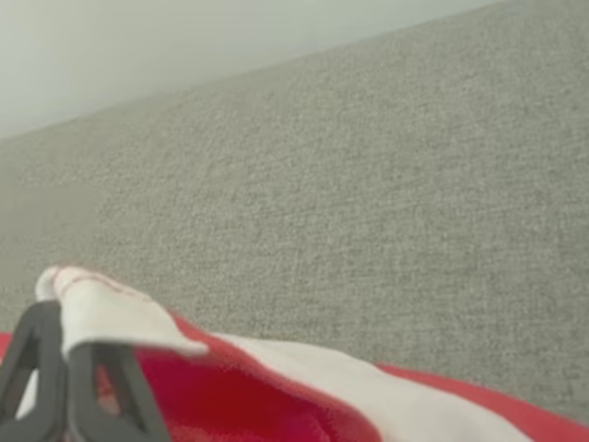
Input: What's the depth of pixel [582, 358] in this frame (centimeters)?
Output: ~16.6 centimeters
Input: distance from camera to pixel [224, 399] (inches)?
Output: ~5.1 inches
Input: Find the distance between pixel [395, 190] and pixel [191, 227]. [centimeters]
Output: ~6.5 centimeters
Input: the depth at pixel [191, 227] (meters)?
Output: ~0.247 meters
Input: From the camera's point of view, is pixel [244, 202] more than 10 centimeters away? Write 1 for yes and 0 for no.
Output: 1
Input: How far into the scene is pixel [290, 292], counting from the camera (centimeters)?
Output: ~20.5 centimeters
